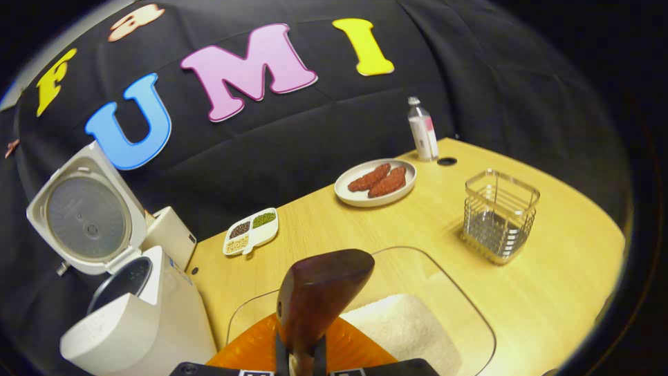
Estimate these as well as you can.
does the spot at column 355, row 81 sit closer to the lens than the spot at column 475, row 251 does no
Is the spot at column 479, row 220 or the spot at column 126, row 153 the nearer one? spot at column 479, row 220
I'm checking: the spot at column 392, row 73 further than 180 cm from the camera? no
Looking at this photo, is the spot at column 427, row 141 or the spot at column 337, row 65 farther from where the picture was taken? spot at column 337, row 65
